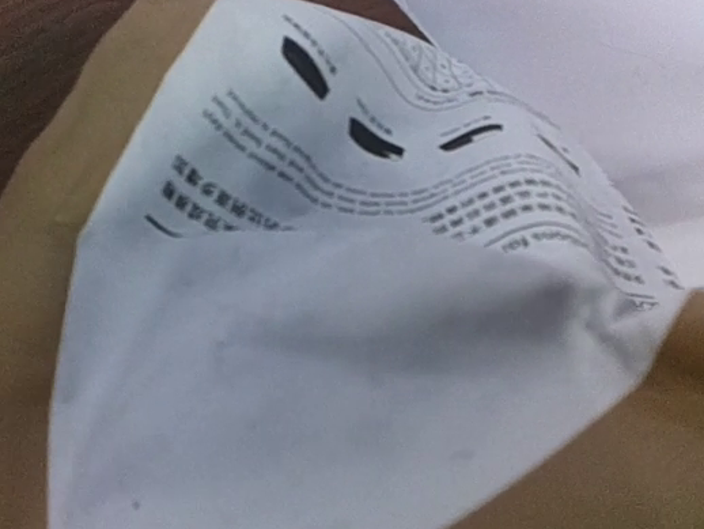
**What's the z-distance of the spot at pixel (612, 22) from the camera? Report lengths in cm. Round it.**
40 cm

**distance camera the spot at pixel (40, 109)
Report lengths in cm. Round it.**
24 cm

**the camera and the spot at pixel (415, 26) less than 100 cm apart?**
yes

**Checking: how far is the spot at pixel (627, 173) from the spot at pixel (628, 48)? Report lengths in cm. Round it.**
16 cm

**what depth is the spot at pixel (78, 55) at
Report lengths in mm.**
260 mm

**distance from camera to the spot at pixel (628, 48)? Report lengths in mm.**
401 mm

